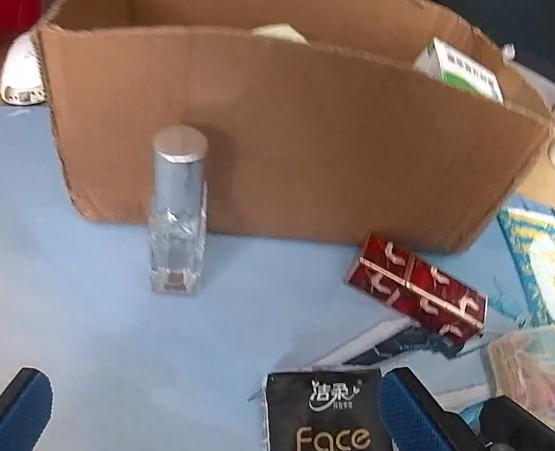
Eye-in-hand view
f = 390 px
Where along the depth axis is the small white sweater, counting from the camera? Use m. Not in the image
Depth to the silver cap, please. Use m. 0.122
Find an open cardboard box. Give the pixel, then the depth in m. (284, 124), 0.141 m
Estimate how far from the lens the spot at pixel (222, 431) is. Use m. 0.134
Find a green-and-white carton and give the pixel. (462, 68)
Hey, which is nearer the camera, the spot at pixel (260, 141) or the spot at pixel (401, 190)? spot at pixel (260, 141)
